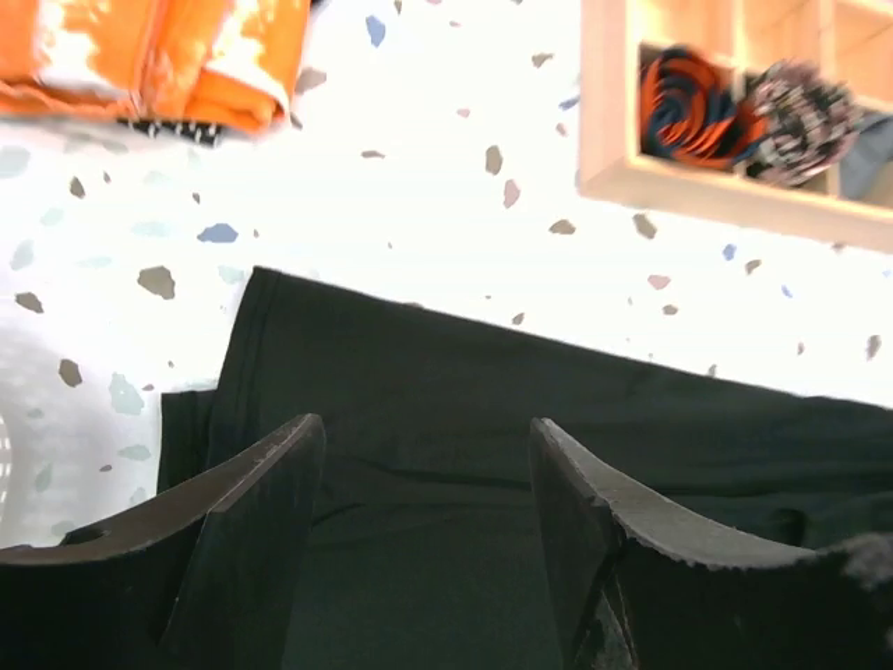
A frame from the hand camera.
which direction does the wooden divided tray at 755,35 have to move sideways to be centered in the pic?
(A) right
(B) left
B
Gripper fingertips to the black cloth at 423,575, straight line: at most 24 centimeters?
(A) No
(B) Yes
B
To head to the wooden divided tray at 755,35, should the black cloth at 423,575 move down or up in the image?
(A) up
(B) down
A
